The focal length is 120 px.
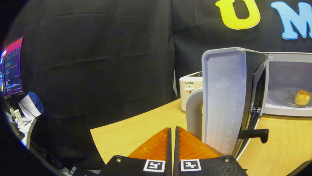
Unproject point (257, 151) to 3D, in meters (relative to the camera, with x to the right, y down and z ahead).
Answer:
(0.217, 0.174, 0.157)

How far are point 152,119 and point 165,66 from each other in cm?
60.3

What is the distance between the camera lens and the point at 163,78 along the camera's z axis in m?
0.910

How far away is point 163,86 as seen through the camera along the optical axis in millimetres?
921

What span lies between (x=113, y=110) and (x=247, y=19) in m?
1.065

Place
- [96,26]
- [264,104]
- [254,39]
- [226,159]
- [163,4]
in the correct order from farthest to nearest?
[163,4] → [96,26] → [254,39] → [264,104] → [226,159]

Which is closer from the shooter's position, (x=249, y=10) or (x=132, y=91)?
(x=249, y=10)

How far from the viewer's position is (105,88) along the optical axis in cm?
73.3

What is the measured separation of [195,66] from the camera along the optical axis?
798mm

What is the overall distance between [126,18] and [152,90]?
0.641 meters

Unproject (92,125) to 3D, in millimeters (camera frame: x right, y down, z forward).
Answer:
(-451, 297, 715)

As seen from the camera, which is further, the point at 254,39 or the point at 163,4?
the point at 163,4

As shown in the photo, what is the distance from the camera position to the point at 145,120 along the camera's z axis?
1.284 feet

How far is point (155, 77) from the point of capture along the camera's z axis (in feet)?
2.887

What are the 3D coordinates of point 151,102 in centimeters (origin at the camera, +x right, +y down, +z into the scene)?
(-3.9, 12.4, 89.1)

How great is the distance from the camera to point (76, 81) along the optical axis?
0.639 meters

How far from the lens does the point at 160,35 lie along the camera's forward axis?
84.3 centimetres

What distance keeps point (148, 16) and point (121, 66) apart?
1.608 feet

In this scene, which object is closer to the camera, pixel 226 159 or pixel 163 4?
pixel 226 159

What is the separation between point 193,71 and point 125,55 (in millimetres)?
490

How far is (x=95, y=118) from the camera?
72.2 centimetres

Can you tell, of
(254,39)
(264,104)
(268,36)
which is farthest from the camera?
(254,39)

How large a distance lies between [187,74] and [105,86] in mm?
588
